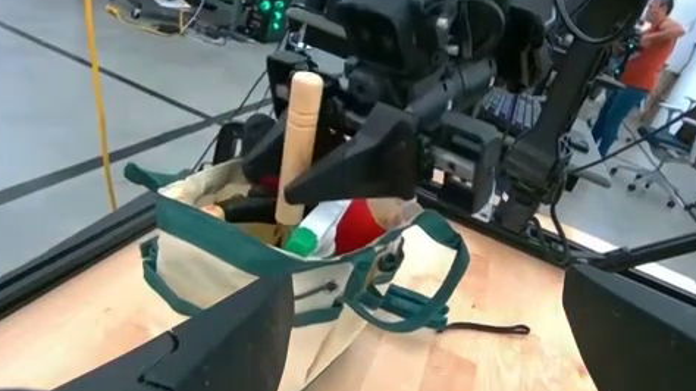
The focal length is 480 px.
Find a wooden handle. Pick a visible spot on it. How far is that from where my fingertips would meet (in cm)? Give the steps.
Where the fingertips would meet: pixel (425, 283), depth ≈ 11.0 cm
Wooden handle: pixel (307, 80), depth ≈ 26.0 cm
Forward = object depth - fingertip depth = 26.0 - 11.0 = 15.0 cm
Right of the fingertips ≈ -5.0 cm
Down from the fingertips ≈ -8.5 cm
Distance = √(forward² + right² + down²) = √(15.0² + (-5.0)² + (-8.5)²) = 18.0 cm
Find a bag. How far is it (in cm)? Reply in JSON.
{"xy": [209, 255], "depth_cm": 23.3}
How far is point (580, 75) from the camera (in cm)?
59.3
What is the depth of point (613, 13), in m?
0.493
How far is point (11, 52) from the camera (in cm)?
270.1
